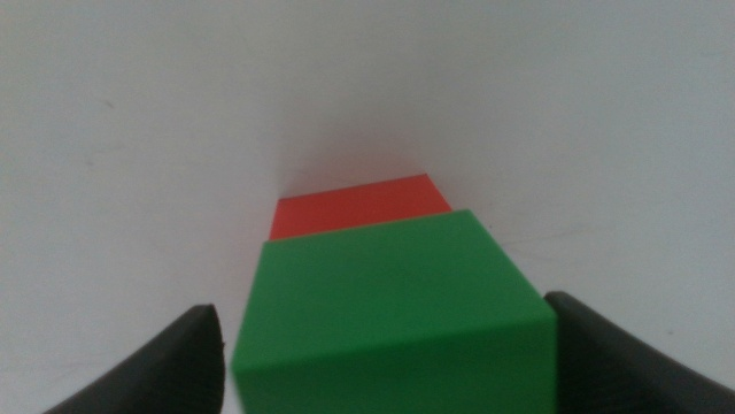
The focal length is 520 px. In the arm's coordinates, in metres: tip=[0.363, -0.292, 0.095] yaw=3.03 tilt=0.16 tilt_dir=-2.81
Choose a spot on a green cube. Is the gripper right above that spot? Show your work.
Green cube: at (399, 323)
Going straight down, the gripper lands at: (353, 248)
Error right in the image ~ -0.001 m
Error up in the image ~ 0.019 m (measured parallel to the ground, though from here the point appears below the landing spot)
Image right, in the arm's axes = (cos(yaw), sin(yaw)) = (cos(3.03), sin(3.03)) = (-0.994, 0.111)
Image up, in the arm's axes = (-sin(yaw), cos(yaw)) = (-0.111, -0.994)
Move = error right * image right + error up * image up = -0.001 * (-0.994, 0.111) + 0.019 * (-0.111, -0.994) = (-0.001, -0.019) m
New position = tip + move = (0.363, -0.292) + (-0.001, -0.019) = (0.362, -0.311) m
Length of the move = sqrt((-0.001)**2 + (-0.019)**2) = 0.019 m
Lined up (within 0.02 m)? 0.019 < 0.02, so yes
